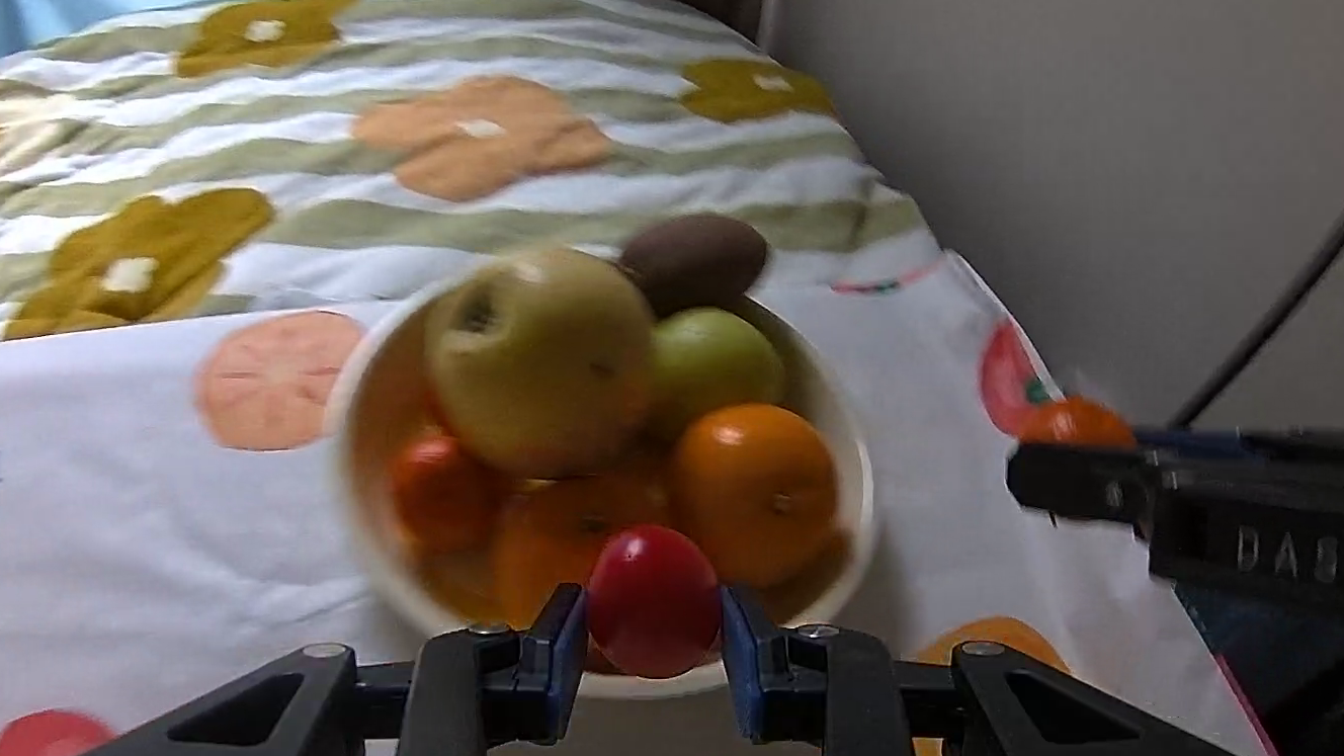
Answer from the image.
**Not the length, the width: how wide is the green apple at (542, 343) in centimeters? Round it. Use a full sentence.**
Side to side, the width of the green apple at (542, 343) is about 7 cm.

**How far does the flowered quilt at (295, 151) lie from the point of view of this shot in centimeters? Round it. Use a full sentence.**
The z-distance from the camera to the flowered quilt at (295, 151) is 72 cm.

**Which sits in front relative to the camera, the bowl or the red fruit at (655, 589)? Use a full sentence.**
Weighing the bowl against the red fruit at (655, 589) for camera distance, the nearer is the red fruit.

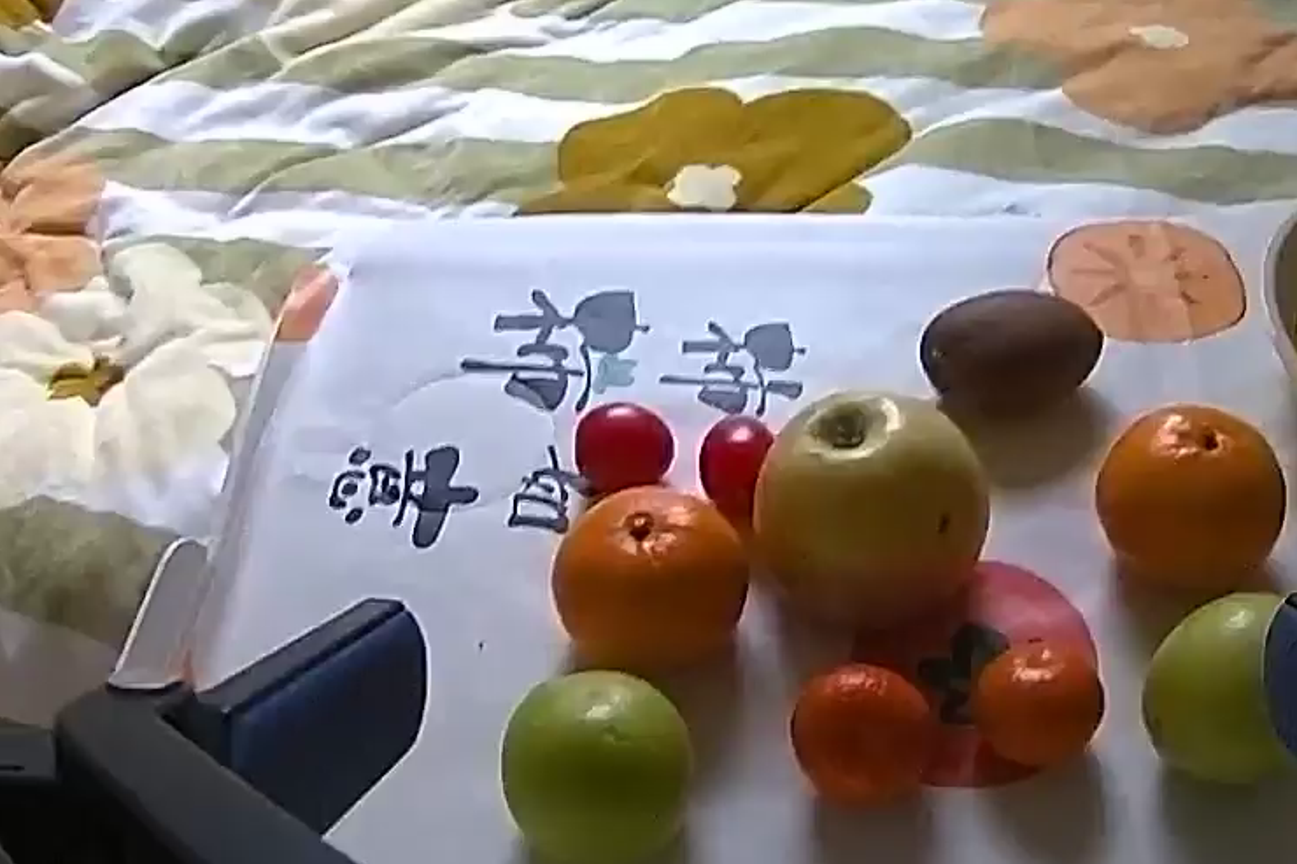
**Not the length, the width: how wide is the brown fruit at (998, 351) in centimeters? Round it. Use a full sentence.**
Side to side, the width of the brown fruit at (998, 351) is about 5 cm.

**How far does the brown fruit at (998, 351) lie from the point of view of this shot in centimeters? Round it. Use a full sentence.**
The z-distance from the camera to the brown fruit at (998, 351) is 46 cm.

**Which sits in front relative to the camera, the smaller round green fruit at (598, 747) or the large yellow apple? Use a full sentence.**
Weighing the smaller round green fruit at (598, 747) against the large yellow apple for camera distance, the nearer is the smaller round green fruit.

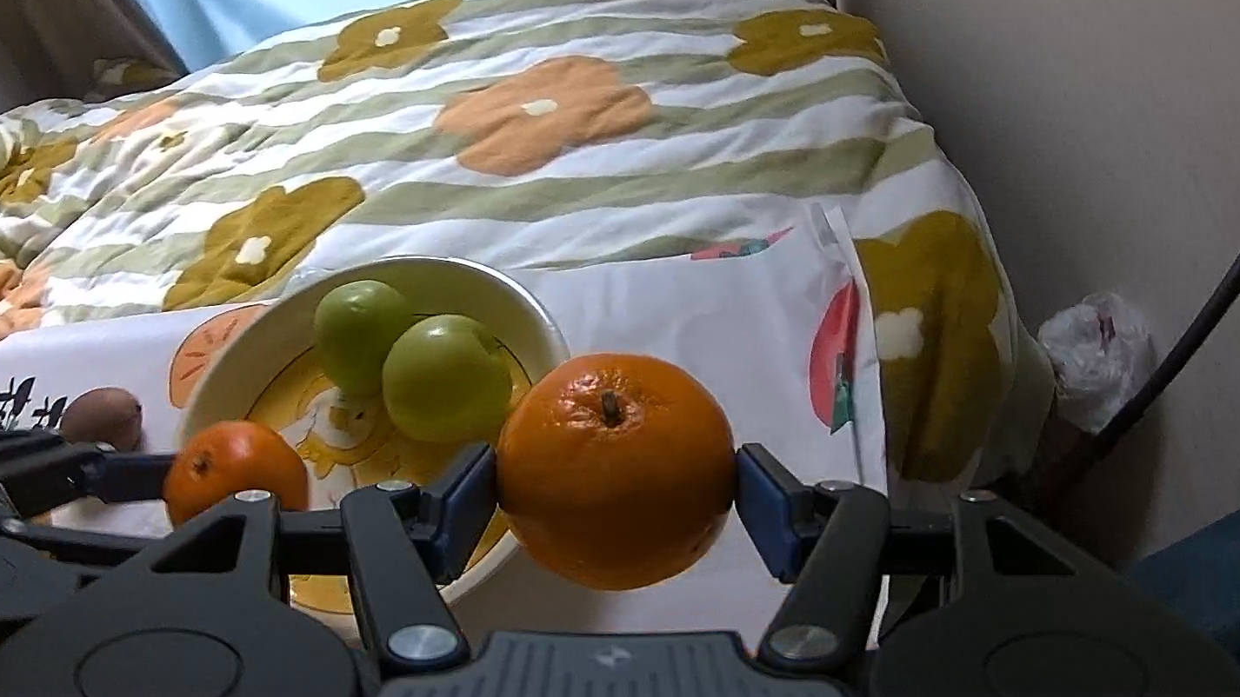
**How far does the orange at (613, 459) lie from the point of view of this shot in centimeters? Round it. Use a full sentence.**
The z-distance from the camera to the orange at (613, 459) is 12 cm.

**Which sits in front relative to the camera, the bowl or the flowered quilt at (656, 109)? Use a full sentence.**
Weighing the bowl against the flowered quilt for camera distance, the nearer is the bowl.

